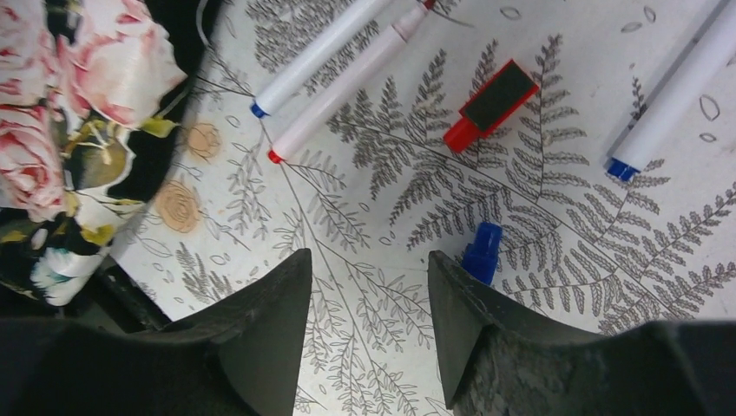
**Question:** Quick one: is the red cap at <463, 133> leftward of the tool tip? (Y/N)
**Answer:** N.

**Question:** Which way, and how far, should the hand shift sideways to be centered on the blue cap at <482, 251>? Reply in plain English.
**Answer:** Something like 4.2 cm to the right.

**Question:** Advance the TCP 4 cm along its approach direction: would it remain short of the red cap at <463, 133>? (Y/N)
**Answer:** N.

